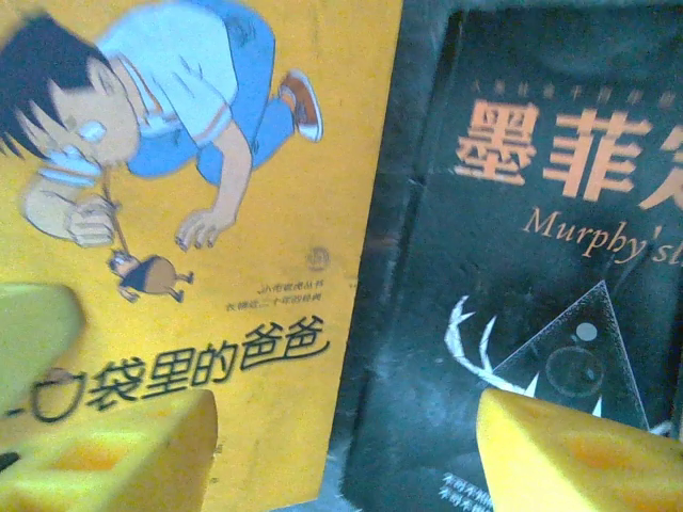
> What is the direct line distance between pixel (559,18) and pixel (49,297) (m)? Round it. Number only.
0.17
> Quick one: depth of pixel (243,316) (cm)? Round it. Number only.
14
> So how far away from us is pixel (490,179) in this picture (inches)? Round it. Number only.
6
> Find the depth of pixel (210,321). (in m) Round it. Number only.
0.14
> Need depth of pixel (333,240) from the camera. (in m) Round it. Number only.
0.16
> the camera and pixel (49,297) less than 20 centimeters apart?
Yes.
